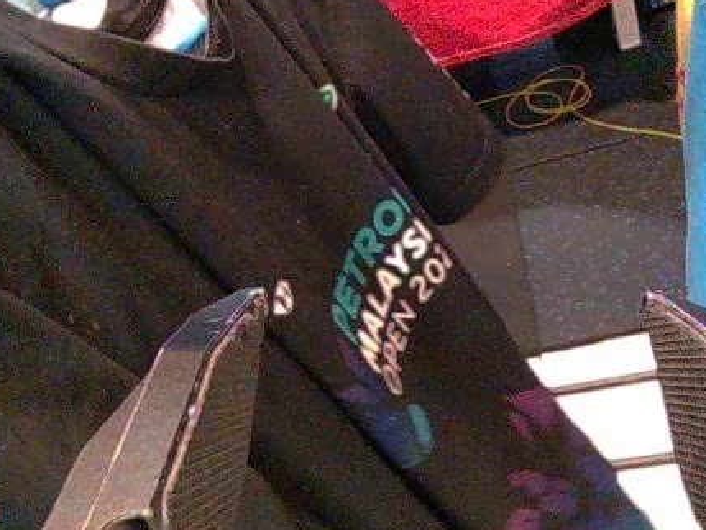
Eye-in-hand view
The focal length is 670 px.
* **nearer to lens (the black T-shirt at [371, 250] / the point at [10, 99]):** the point at [10, 99]
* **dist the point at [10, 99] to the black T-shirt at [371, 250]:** 9.4 in
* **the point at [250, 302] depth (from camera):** 3.9 in
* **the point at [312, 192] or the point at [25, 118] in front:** the point at [25, 118]
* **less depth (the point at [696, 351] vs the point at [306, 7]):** the point at [696, 351]
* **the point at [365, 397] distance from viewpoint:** 17.2 in
